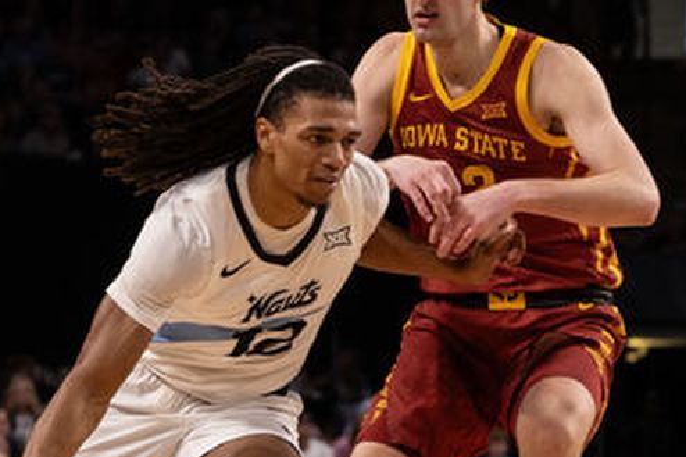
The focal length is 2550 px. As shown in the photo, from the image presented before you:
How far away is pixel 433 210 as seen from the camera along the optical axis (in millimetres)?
6079

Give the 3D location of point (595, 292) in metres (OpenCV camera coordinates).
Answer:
(0.66, 0.17, 6.69)

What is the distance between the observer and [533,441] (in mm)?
6261

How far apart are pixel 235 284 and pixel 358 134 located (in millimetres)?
460

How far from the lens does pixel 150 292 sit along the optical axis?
222 inches

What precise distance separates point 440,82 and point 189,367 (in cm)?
104

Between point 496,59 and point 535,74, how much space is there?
0.11 m

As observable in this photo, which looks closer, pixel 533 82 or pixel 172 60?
pixel 533 82

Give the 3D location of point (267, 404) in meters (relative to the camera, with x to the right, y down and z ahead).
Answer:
(-0.19, 0.44, 6.29)

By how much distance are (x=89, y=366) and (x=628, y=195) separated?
1475 mm

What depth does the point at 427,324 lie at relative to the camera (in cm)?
664

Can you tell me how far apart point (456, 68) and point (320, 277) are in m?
0.78

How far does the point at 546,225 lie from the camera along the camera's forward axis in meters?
6.62

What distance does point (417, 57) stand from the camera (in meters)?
6.68

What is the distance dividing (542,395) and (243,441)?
2.54 feet

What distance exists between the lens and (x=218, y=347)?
6136mm

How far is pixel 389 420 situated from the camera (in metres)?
6.47

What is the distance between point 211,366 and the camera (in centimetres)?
621

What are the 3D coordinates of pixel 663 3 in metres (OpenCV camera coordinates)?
(3.56, -2.50, 28.50)
